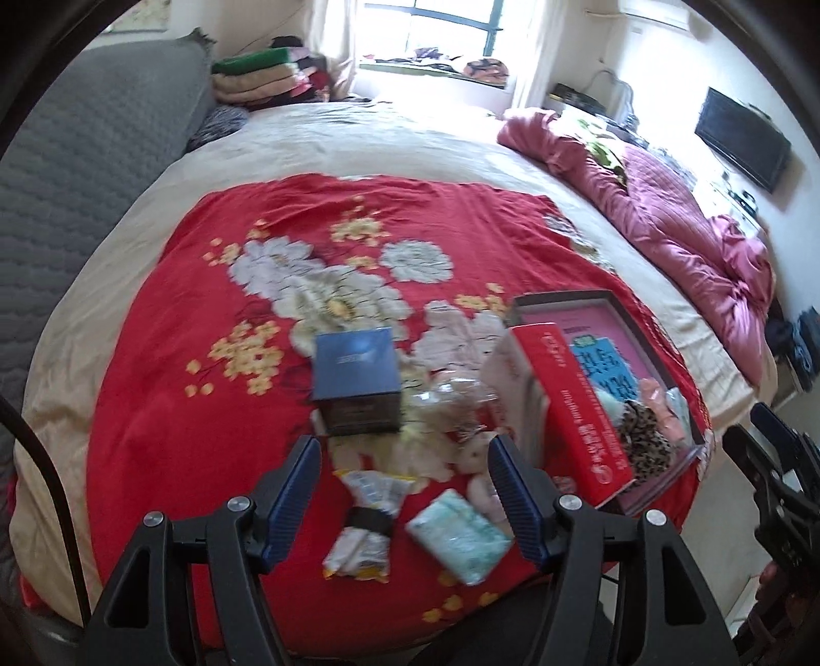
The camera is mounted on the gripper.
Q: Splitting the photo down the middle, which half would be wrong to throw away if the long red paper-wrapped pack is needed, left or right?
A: right
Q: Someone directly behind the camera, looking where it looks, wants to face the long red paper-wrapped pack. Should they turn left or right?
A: right
